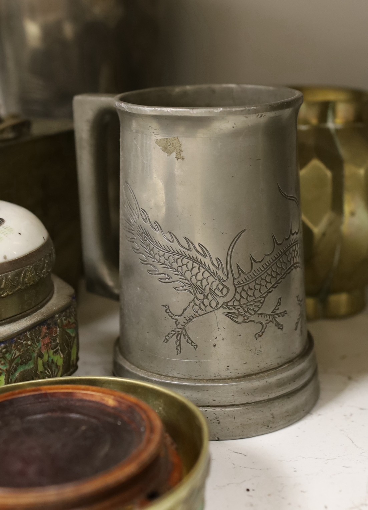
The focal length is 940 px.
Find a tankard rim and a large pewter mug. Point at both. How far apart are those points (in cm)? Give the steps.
Tankard rim: at (242, 108), depth: about 37.7 cm
Large pewter mug: at (204, 247), depth: about 39.3 cm
Difference across the image: about 5.8 cm
Depth difference = 39.3 - 37.7 = 1.6 cm
Straight-line distance = sqrt(difference across the image^2 + depth difference^2) = sqrt(5.8^2 + 1.6^2) = 6.0 cm
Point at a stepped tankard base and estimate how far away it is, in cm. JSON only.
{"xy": [244, 395], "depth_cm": 40.9}
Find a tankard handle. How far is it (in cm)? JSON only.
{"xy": [94, 193], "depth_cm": 45.2}
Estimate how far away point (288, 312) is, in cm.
41.5
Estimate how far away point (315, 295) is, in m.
0.52
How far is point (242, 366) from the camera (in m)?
0.41
